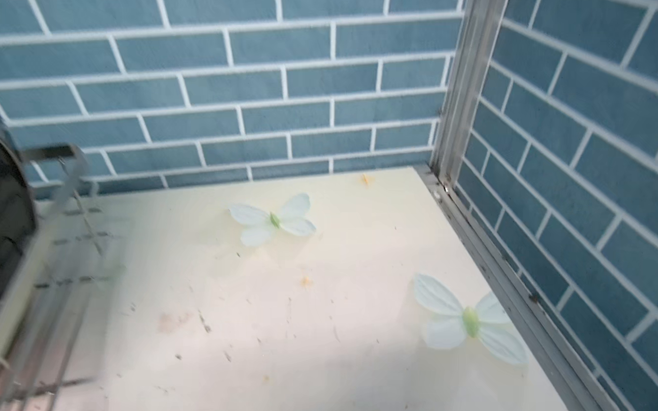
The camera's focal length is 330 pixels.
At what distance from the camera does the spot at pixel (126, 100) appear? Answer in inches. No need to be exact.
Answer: Approximately 17 in.
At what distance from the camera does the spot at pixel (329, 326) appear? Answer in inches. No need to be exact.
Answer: Approximately 12 in.
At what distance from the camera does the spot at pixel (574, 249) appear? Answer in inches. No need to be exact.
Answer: Approximately 13 in.
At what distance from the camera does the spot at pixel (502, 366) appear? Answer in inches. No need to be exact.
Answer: Approximately 11 in.
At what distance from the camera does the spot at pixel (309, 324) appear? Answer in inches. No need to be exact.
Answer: Approximately 12 in.
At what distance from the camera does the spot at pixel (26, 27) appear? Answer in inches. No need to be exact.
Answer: Approximately 15 in.
